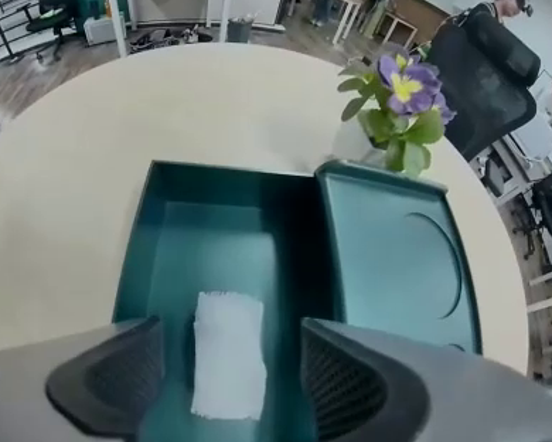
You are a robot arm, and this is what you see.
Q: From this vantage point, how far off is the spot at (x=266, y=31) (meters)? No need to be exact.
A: Roughly 2.41 m from the viewpoint.
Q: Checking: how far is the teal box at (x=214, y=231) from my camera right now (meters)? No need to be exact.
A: That's 0.18 m.
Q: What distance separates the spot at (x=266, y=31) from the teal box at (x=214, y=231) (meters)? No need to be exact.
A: Roughly 3.47 m in a straight line.
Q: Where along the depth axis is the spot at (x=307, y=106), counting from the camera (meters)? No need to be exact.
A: Looks like 0.32 m.
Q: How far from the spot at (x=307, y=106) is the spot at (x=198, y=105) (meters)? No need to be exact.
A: 0.17 m
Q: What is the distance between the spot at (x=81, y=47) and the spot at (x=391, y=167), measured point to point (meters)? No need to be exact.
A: Estimated: 3.11 m.
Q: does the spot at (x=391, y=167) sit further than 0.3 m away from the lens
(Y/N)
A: N
